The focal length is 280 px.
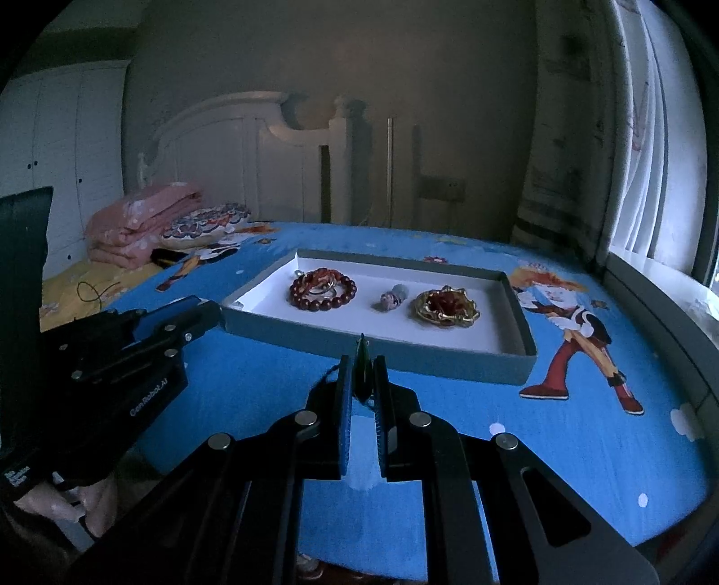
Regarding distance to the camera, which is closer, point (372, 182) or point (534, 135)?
point (534, 135)

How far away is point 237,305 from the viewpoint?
0.907 ft

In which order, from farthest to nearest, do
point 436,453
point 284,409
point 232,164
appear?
point 232,164 > point 284,409 > point 436,453

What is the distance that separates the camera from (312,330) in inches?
8.85

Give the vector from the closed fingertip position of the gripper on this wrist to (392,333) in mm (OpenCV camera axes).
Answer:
(29, -2, 138)

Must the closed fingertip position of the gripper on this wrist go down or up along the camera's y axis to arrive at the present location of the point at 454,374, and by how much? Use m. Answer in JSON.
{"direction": "down", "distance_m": 0.025}

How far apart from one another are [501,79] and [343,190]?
766mm

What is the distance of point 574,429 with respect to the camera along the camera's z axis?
0.151m

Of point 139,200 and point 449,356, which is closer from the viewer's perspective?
point 449,356

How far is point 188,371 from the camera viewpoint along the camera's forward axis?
0.692 ft

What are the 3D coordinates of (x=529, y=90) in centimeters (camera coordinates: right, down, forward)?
(60.4, -74.8, 65.0)

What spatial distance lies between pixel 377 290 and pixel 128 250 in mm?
1153

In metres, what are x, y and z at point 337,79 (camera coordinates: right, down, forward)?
(-0.098, -0.864, 0.851)

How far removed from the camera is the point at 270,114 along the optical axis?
0.955 meters

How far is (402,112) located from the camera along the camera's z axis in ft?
2.814

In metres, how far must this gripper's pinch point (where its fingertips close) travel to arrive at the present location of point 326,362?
0.109

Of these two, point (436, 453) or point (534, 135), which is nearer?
point (436, 453)

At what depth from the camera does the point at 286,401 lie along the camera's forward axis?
19.3 centimetres

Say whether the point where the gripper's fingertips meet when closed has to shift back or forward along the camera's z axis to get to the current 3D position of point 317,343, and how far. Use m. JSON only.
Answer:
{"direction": "forward", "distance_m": 0.103}

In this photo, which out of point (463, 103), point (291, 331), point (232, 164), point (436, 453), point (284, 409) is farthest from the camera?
point (232, 164)

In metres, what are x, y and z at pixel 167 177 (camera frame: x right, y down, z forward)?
(-1.151, -0.708, 1.232)

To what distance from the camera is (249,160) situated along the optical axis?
3.521 feet

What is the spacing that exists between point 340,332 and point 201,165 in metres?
1.417

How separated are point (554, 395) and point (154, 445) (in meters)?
0.321

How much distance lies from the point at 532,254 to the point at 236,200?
1.235 m

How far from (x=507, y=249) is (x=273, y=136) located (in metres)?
1.013

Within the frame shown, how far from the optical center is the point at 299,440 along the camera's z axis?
0.069 m
